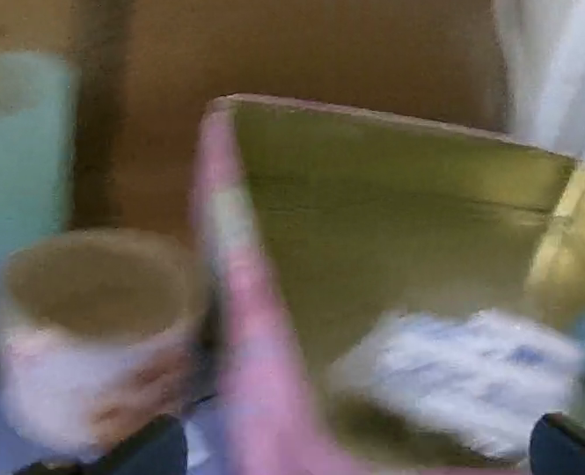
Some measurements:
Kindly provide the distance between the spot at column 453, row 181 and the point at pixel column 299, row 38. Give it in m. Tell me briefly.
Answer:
They're about 0.153 m apart.
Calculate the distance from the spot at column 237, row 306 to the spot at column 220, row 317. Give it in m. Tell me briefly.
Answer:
Roughly 0.041 m.
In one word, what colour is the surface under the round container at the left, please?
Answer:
Blue
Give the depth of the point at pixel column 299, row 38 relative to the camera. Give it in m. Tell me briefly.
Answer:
Roughly 0.433 m from the viewpoint.
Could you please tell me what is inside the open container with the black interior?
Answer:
Its interior is gold-coloured, not black; it holds a white and blue item.
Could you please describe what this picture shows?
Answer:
A blurry close-up shows an open container with a pink outside and a gold-coloured inside holding a white and blue item, next to a round, patterned cup-like container, with a pale green object at the left edge.
